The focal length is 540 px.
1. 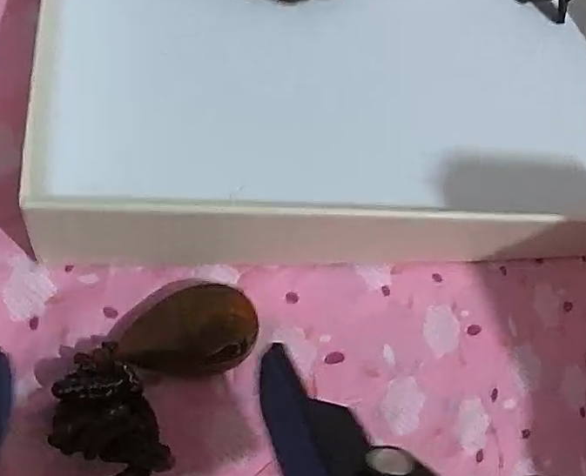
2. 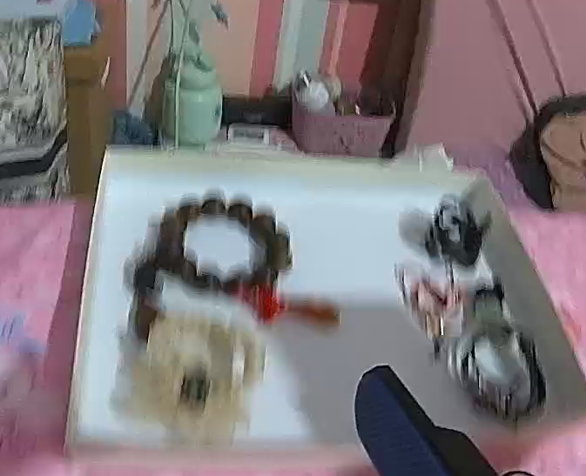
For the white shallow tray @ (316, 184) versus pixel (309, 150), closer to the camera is the white shallow tray @ (316, 184).
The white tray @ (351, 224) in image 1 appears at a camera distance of 143 millimeters.
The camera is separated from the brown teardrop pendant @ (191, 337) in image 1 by 135 millimeters.
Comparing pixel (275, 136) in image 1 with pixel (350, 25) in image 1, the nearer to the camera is pixel (275, 136) in image 1.
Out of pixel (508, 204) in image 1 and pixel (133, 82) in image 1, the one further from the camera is pixel (508, 204) in image 1.
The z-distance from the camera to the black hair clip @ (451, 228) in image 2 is 412 millimeters.
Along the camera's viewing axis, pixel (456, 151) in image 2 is 1046 millimeters out.
